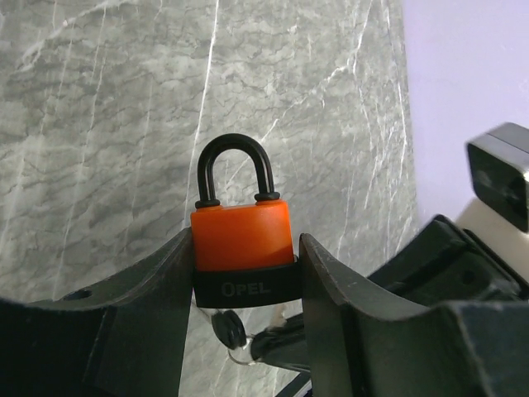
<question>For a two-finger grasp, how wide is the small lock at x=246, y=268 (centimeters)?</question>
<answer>4.0 centimeters</answer>
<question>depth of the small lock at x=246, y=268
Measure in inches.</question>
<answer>5.2 inches</answer>
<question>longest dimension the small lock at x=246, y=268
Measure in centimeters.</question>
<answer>7.1 centimeters</answer>
